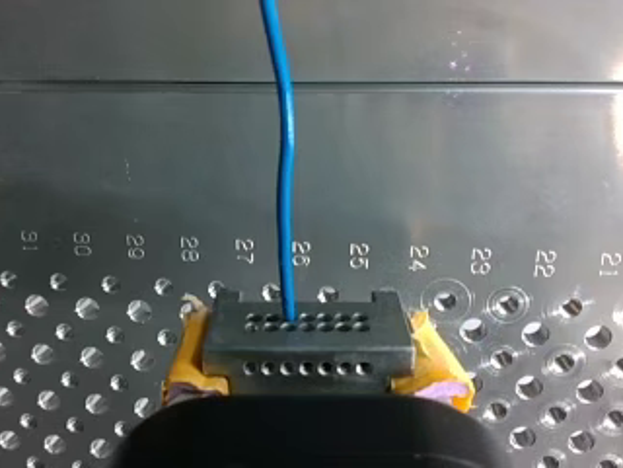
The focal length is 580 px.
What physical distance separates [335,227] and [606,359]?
0.101 meters

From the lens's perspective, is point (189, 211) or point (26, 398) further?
point (26, 398)

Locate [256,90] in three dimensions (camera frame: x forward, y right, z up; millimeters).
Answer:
(189, -18, 46)

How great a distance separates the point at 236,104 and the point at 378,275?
0.244ft

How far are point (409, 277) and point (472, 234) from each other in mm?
25

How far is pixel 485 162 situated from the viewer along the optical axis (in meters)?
0.187

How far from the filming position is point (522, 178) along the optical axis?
18.7cm

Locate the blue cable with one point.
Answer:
(285, 176)

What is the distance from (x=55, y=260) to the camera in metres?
0.213

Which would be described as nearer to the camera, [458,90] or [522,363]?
[458,90]

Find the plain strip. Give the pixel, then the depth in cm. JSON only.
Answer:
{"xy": [466, 135], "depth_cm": 18.6}

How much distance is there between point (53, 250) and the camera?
21.2 centimetres

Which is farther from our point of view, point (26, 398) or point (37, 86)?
point (26, 398)

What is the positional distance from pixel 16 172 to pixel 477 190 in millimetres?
159

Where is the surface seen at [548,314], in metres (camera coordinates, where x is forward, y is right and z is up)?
(0.198, 0.079, -0.027)

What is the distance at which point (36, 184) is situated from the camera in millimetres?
207

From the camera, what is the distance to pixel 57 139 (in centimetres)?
20.2

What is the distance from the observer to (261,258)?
0.204 meters

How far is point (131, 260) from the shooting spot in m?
0.210
